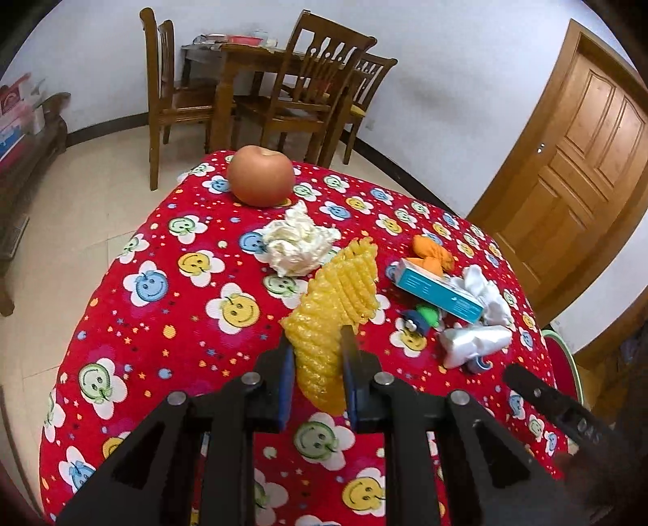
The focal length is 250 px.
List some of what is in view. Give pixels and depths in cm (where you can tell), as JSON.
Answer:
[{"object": "table", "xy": [229, 75], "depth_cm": 73.1}, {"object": "yellow foam fruit net", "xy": [335, 299]}, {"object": "apple", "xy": [259, 175], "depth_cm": 23.3}, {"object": "crumpled tissue", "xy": [295, 242], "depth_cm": 18.6}, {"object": "red smiley tablecloth", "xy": [170, 316], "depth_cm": 15.1}, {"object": "wooden door", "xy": [574, 170]}]

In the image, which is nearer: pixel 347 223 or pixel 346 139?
pixel 347 223

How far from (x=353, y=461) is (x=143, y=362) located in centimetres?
14.9

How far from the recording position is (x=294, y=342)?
3.95 inches

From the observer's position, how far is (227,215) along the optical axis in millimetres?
238

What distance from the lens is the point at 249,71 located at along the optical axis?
753 millimetres

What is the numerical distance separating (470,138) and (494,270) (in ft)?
4.849

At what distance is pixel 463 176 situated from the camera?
1.446 m

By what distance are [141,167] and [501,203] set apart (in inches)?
95.85

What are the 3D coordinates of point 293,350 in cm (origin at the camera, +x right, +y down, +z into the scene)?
(-1.2, 3.5, 10.1)

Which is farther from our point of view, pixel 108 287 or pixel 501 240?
pixel 501 240

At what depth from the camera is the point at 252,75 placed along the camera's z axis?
67.26 inches

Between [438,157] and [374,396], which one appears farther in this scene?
[438,157]

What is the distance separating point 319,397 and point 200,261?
0.149 m

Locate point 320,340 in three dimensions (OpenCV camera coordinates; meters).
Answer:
(0.000, 0.030, 0.100)

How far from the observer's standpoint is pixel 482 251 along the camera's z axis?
0.367 metres

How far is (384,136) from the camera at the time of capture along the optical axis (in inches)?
72.00

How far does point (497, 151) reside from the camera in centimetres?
118.1
